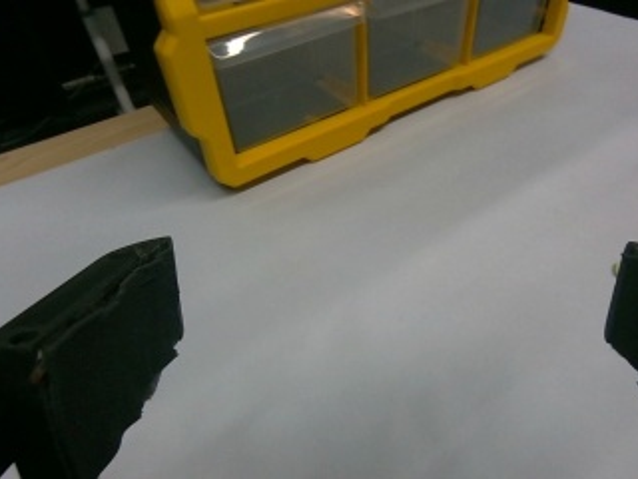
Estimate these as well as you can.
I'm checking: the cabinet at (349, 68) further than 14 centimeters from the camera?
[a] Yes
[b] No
[a] Yes
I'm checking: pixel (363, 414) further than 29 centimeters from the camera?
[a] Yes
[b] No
[b] No
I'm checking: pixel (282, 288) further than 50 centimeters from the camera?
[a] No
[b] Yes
[a] No
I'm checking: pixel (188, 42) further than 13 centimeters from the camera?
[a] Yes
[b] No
[a] Yes
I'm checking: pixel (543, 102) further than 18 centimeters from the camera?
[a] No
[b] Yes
[b] Yes
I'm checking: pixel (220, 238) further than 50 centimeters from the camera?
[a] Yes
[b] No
[b] No
